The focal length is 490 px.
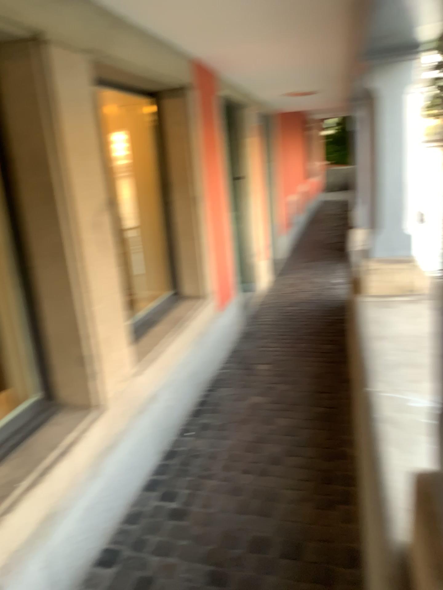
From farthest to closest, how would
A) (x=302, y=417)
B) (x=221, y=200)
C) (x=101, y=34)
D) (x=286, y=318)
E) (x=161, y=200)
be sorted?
1. (x=286, y=318)
2. (x=221, y=200)
3. (x=161, y=200)
4. (x=302, y=417)
5. (x=101, y=34)

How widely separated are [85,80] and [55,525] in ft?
5.26

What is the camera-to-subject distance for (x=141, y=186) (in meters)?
3.42

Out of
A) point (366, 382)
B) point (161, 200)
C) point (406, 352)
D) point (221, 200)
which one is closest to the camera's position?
point (366, 382)

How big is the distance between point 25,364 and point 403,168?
192 cm

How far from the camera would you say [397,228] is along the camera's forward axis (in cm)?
238

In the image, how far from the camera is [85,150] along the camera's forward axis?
6.08 ft

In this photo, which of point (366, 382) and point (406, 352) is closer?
point (366, 382)

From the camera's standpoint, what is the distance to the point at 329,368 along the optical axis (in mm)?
3332

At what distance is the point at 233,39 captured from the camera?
2699 mm

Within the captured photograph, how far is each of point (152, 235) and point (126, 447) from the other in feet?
5.71

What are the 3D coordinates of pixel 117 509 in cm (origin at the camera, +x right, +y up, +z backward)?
(-44, -90, -204)

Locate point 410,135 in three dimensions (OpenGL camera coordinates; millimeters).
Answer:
(876, 732, -2270)

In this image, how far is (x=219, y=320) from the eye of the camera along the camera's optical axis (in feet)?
11.7

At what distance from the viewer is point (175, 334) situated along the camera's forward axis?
9.18 feet

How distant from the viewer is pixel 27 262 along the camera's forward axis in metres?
1.88

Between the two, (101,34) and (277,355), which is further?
(277,355)

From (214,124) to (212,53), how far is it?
455 millimetres

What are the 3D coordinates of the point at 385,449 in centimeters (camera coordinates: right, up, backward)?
(41, -39, -122)

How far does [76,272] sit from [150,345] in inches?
33.4

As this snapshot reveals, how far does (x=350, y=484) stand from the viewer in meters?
2.18

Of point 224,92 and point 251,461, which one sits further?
point 224,92

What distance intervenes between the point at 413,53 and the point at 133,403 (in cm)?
199
